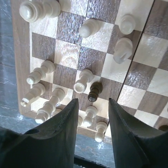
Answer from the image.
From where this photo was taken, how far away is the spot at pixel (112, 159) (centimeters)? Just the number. 29.7
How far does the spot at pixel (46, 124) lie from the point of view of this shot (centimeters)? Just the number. 8.7
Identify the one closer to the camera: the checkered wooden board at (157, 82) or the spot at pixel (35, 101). checkered wooden board at (157, 82)
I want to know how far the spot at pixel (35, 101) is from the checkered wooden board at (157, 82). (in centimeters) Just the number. 17.3
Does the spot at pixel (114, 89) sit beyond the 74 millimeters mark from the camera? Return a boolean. true
